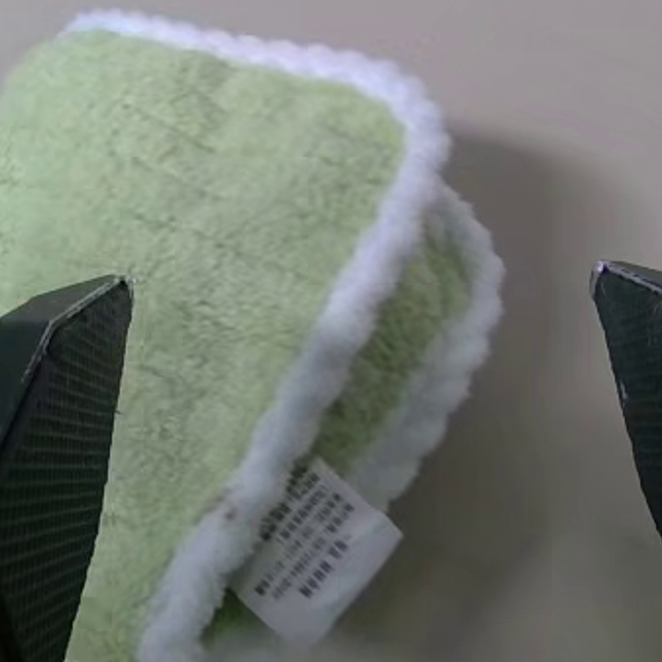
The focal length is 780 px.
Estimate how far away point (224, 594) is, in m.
0.121
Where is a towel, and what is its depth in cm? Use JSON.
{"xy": [254, 177], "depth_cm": 15.3}
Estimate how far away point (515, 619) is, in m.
0.120
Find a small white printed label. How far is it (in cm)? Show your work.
Position in the image: (329, 541)
Edge pixels: (257, 616), (359, 496)
Size in pixels = √((359 − 257)² + (616 − 496)²) = 157 px
True size ≈ 2.3 cm
Distance = focal length × true size ÷ size in pixels = 780 × 2.3 ÷ 157 = 11.4 cm
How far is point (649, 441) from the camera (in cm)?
9.0
